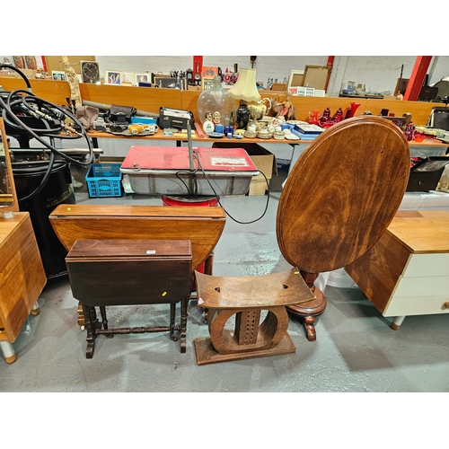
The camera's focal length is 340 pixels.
The span of the cardboard box seen at [255, 156] along its longest direction is 0.53 m.
Looking through the camera, the cardboard box seen at [255, 156] is about 2.55 m away.
